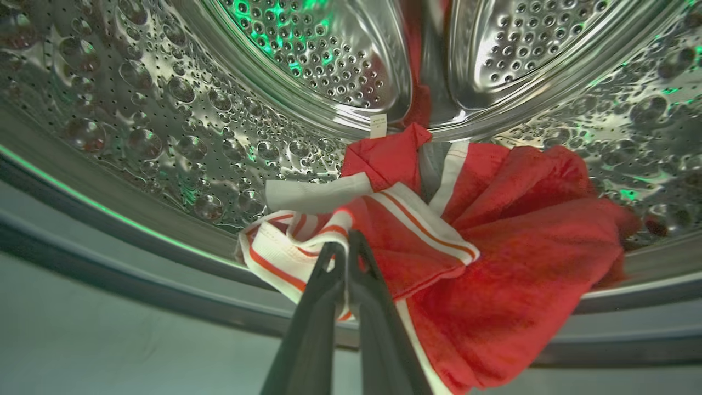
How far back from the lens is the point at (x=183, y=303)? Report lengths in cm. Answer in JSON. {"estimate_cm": 13.2}
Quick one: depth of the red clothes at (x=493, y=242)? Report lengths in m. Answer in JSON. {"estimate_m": 0.127}
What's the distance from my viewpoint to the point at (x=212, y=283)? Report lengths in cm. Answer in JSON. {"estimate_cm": 14.3}
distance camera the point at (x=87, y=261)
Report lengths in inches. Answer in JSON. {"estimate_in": 4.6}
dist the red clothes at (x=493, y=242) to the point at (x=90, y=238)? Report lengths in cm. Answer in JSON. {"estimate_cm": 18.9}
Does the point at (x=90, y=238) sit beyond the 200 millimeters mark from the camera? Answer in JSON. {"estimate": false}
